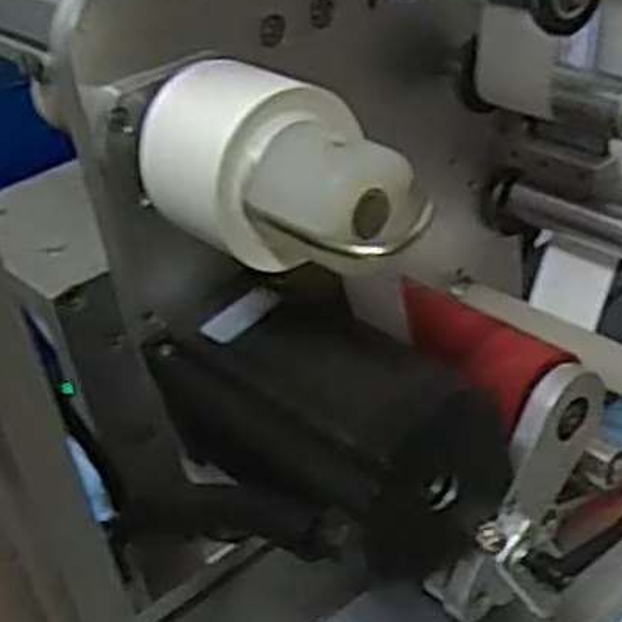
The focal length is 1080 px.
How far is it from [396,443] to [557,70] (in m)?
0.219

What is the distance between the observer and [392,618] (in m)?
0.639

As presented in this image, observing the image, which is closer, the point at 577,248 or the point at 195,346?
the point at 195,346

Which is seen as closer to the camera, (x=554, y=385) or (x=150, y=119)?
(x=150, y=119)

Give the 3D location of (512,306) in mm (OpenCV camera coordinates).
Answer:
(123, -3, 657)

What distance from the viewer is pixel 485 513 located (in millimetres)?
503

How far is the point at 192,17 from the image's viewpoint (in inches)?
19.16

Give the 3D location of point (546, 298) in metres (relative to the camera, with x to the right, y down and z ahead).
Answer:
(0.145, -0.008, 0.661)

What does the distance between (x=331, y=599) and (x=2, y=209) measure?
326 millimetres

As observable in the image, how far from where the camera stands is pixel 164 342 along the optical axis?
529mm

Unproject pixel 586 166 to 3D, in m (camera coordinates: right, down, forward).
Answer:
(0.157, -0.083, 0.613)

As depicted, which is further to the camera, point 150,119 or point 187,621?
point 187,621

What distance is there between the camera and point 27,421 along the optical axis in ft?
1.199

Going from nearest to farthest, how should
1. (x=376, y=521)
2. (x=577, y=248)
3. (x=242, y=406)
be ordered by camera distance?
(x=376, y=521)
(x=242, y=406)
(x=577, y=248)

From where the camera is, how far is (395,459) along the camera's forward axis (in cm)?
44.0

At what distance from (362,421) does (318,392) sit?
3.1 centimetres

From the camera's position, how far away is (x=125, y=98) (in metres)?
0.468

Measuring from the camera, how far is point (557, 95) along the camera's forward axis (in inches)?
20.94

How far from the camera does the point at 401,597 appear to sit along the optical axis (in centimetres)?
64.9

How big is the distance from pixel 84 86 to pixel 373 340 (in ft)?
0.553

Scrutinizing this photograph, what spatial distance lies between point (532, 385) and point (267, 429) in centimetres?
13.5

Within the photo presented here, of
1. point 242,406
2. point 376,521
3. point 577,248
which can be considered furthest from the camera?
point 577,248

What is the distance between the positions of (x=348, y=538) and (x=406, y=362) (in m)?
0.084
